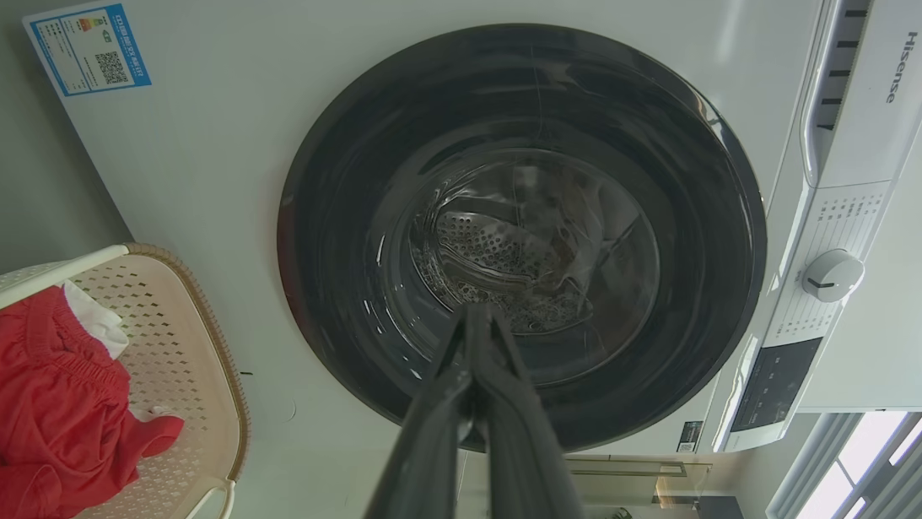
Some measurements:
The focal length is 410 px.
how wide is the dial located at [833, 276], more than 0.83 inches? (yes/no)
Yes

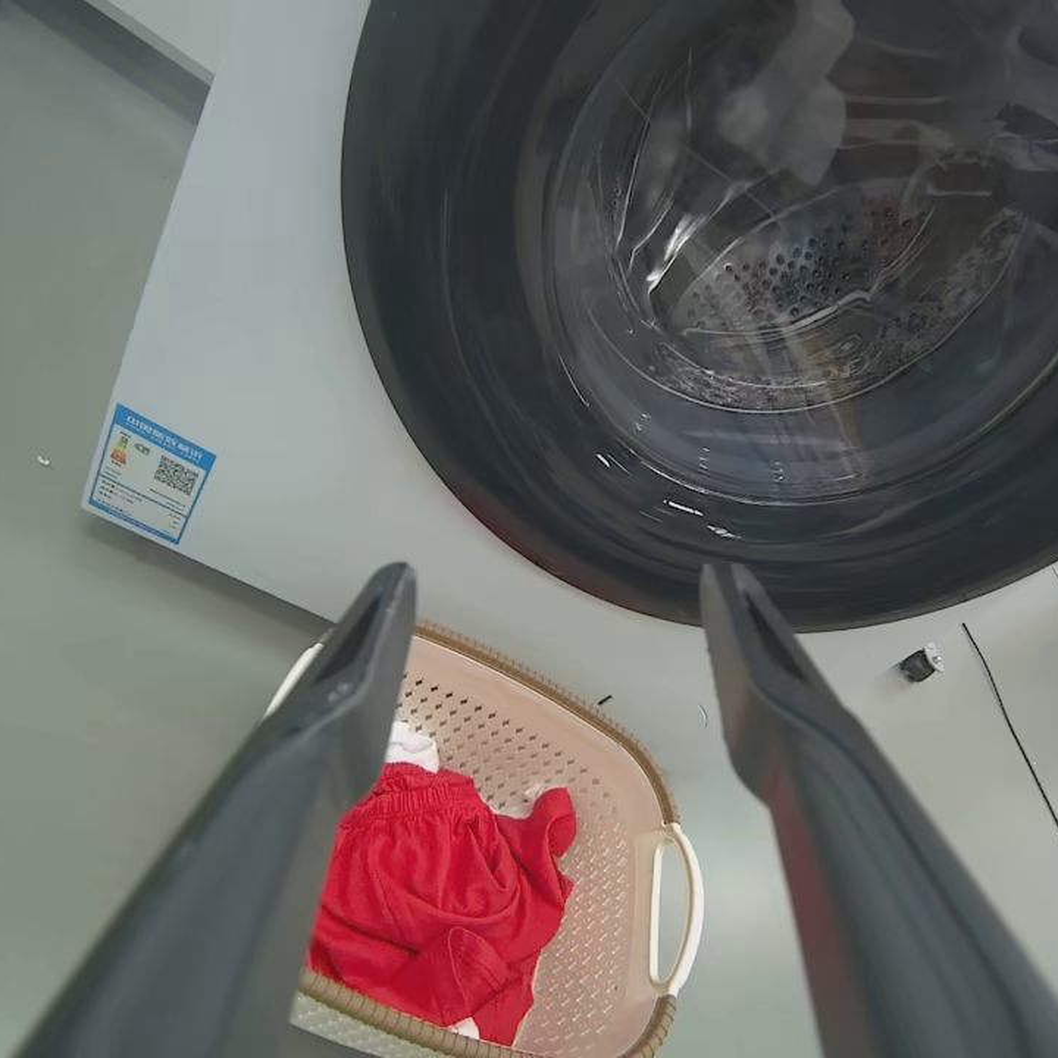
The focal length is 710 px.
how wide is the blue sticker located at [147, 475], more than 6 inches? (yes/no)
No

